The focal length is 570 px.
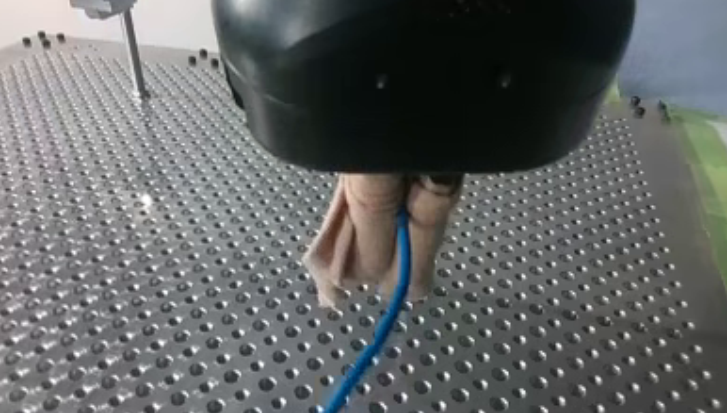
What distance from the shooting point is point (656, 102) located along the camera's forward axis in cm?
66.7

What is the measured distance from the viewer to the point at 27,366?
310 millimetres

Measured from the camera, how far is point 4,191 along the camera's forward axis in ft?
1.51

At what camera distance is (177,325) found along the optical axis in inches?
13.45

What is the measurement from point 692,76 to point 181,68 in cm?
68.8

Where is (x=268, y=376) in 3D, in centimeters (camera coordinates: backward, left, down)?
(-31.1, 5.2, 9.3)

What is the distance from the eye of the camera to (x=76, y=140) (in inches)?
21.15

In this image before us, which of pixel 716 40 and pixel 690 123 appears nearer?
pixel 690 123

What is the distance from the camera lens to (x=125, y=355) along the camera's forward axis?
322 mm

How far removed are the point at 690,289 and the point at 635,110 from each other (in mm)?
313

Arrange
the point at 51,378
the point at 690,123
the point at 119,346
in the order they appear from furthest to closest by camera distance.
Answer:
the point at 690,123
the point at 119,346
the point at 51,378

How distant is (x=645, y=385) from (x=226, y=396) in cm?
23.0

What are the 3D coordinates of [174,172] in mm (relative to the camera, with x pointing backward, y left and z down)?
(-494, 163, -29)

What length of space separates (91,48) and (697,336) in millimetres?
752

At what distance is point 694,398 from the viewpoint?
0.31 metres

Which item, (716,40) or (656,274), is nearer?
(656,274)

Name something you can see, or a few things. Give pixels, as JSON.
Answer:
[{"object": "cable", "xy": [390, 315]}]

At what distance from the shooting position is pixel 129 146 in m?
0.53
